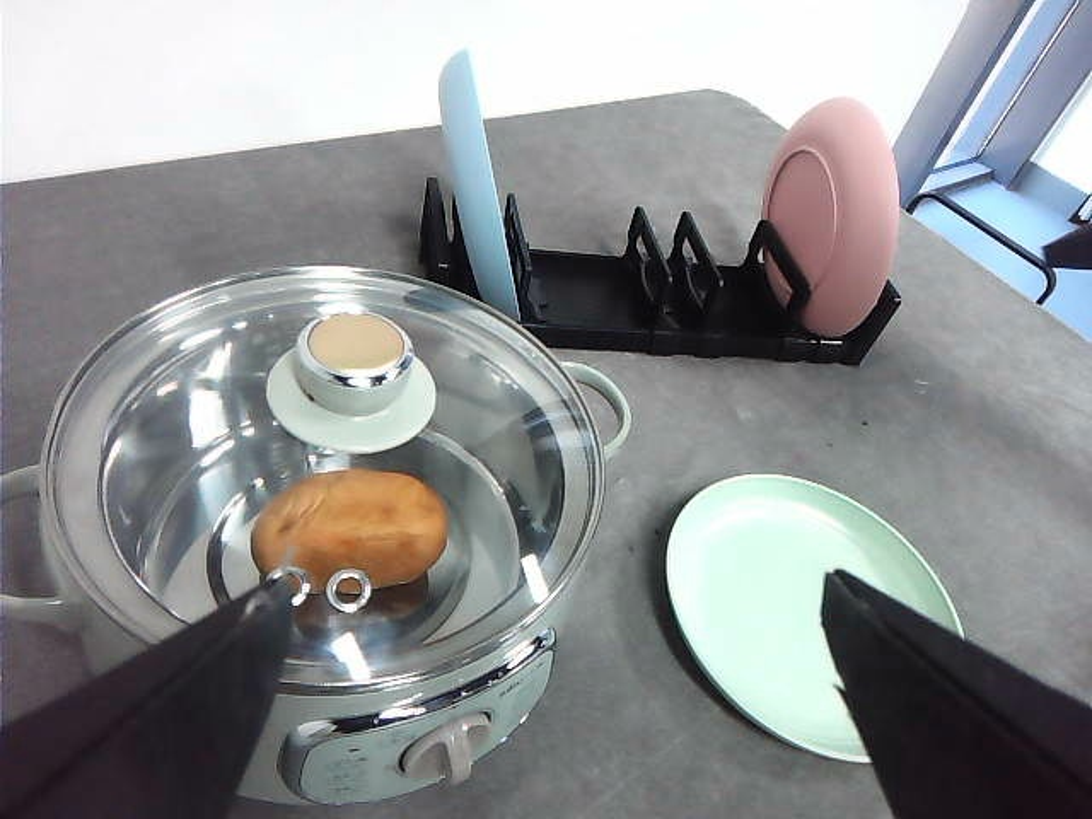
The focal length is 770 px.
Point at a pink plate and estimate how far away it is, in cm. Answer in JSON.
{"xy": [831, 188], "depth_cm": 61.5}
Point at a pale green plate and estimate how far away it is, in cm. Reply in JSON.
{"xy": [756, 541], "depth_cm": 55.3}
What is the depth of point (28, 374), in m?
0.513
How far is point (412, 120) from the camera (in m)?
0.863
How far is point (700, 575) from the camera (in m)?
0.520
